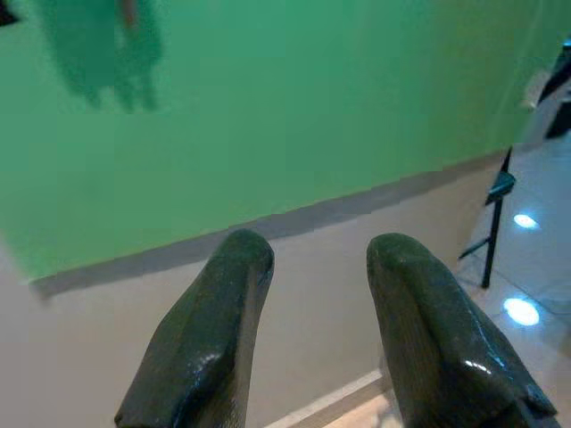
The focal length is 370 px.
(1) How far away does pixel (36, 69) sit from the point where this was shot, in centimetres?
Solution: 21.3
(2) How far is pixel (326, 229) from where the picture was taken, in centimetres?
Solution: 44.2
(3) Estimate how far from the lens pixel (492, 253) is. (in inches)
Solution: 39.9
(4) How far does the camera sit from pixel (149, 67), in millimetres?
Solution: 241
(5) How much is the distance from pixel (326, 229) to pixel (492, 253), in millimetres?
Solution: 783
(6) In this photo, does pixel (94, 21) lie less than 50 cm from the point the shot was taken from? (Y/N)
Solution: Y
